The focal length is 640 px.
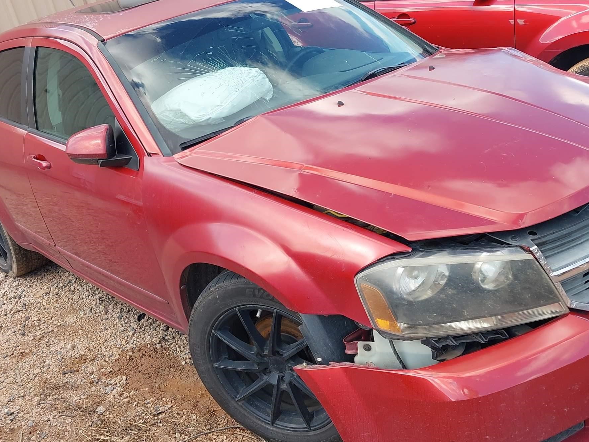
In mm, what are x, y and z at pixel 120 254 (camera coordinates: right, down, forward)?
(-795, 154, 2983)

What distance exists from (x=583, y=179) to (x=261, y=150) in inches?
43.0

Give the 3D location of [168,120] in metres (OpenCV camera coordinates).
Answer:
(-0.51, -0.41, 2.65)

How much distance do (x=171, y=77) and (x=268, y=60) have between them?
17.2 inches

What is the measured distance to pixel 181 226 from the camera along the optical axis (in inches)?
95.2

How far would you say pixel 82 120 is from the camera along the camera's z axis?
3014 mm

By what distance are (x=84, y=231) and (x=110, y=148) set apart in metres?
0.70

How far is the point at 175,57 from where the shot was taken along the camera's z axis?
2.84 metres

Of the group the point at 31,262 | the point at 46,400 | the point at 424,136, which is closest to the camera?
the point at 424,136

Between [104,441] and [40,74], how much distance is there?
1.86 meters

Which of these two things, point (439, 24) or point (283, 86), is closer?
point (283, 86)

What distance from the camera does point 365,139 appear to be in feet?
7.34

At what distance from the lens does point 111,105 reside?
2.76 m

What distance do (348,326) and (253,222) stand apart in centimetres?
46

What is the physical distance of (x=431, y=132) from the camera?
2.20 metres

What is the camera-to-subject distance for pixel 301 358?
237 cm

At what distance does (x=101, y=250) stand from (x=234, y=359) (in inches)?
37.9

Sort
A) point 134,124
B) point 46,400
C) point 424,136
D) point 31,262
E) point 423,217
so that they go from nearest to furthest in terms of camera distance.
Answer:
1. point 423,217
2. point 424,136
3. point 134,124
4. point 46,400
5. point 31,262

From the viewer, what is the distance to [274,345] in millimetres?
2354

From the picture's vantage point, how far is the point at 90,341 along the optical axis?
3.72 metres

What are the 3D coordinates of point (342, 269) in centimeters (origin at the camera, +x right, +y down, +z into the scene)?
(14, 14, 190)

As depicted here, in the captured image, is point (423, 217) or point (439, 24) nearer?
point (423, 217)

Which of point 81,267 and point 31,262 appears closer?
point 81,267
